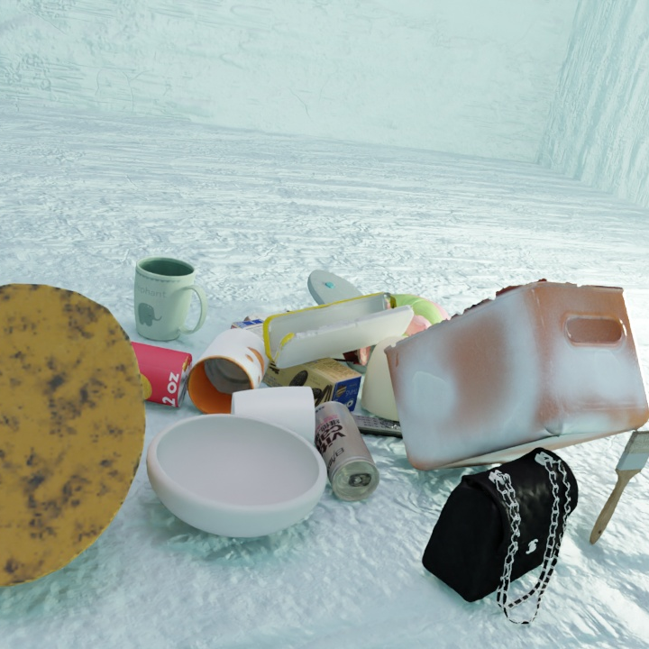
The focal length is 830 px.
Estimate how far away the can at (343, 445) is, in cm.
94.1
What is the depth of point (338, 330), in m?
1.051
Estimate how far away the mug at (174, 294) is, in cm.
117.3
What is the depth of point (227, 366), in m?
0.992
